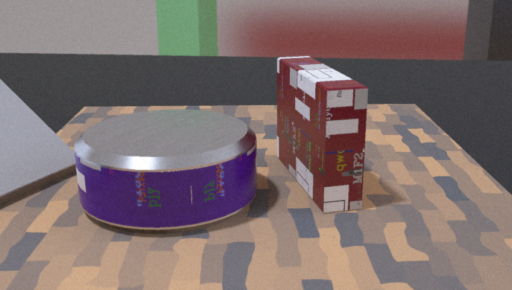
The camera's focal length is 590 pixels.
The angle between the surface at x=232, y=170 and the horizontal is 90 degrees.
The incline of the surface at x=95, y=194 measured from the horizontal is 90 degrees.
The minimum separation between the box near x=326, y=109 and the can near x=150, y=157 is 2.4 centimetres.
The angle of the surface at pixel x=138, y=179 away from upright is 0 degrees.
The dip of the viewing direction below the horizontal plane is 18 degrees.
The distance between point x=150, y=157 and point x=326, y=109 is 7.8 centimetres.
